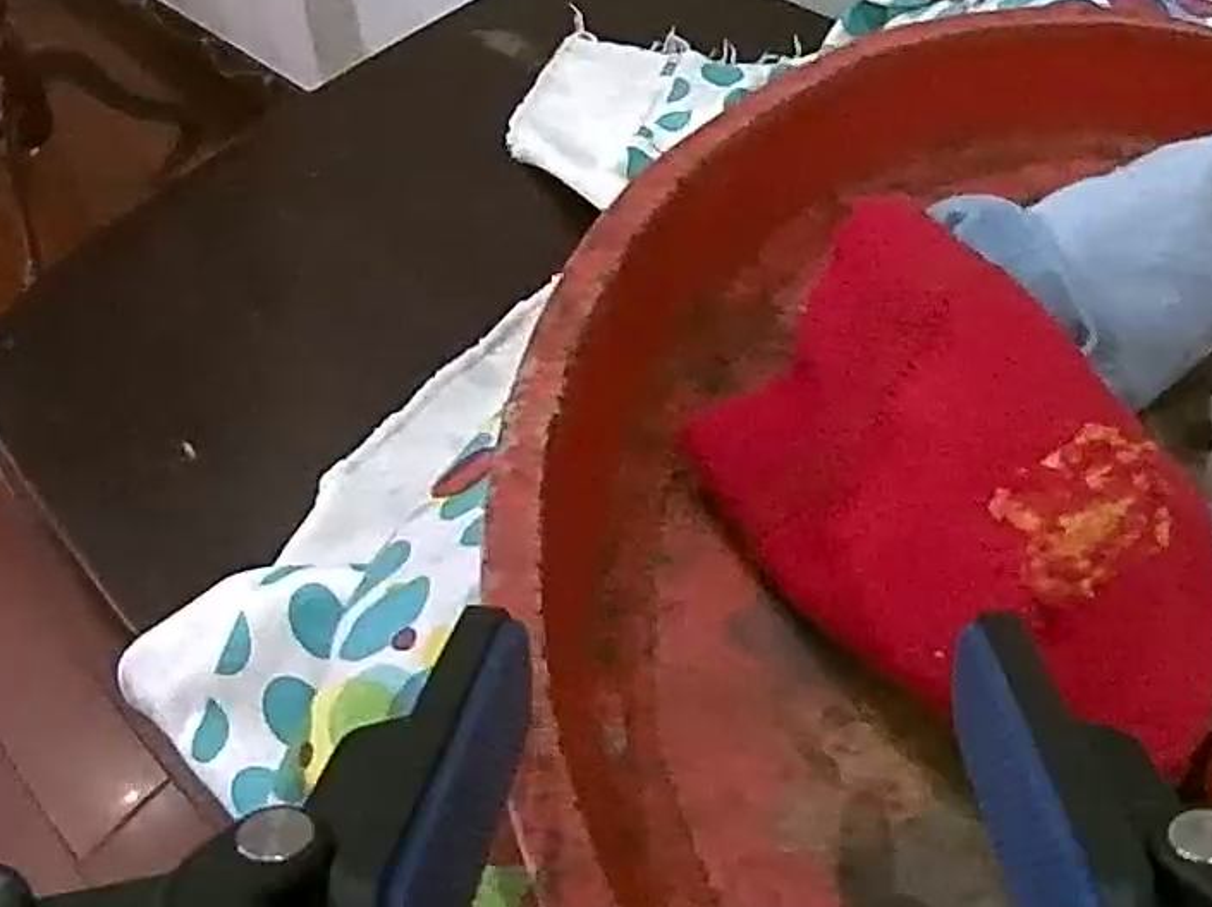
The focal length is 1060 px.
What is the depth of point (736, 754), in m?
0.173
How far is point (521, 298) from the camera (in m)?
0.444
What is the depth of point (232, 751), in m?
0.300
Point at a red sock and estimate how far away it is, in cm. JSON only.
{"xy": [932, 468], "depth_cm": 16.6}
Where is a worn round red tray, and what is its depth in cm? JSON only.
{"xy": [771, 894], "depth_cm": 15.6}
